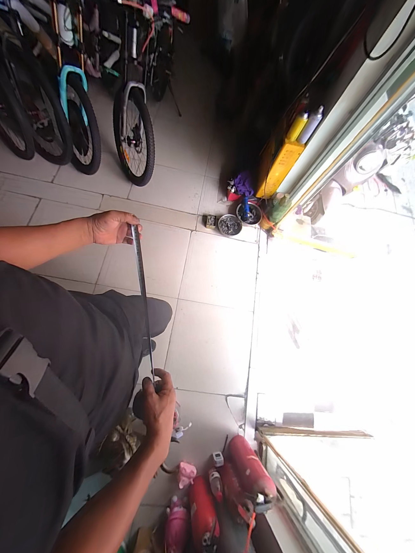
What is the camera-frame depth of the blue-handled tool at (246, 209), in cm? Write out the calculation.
Opposite edges: (245, 196), (247, 221)
Actual size parallel to the image plane ≈ 21.0 cm
Size in pixels = √((247 − 245)² + (221 − 196)²) = 25 px
Focal length ≈ 190 px
Depth = focal length × actual size / size in pixels = 190 × 21.0 / 25 = 159.6 cm
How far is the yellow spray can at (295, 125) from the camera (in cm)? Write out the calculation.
Opposite edges: (306, 112), (289, 141)
Actual size parallel to the image plane ≈ 19.3 cm
Size in pixels = √((306 − 289)² + (141 − 112)²) = 34 px
Depth = focal length × actual size / size in pixels = 190 × 19.3 / 34 = 107.9 cm
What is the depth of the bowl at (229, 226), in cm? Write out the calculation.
Opposite edges: (217, 225), (242, 225)
Actual size parallel to the image plane ≈ 21.4 cm
Size in pixels = 242 − 217 = 25 px
Depth = focal length × actual size / size in pixels = 190 × 21.4 / 25 = 162.6 cm
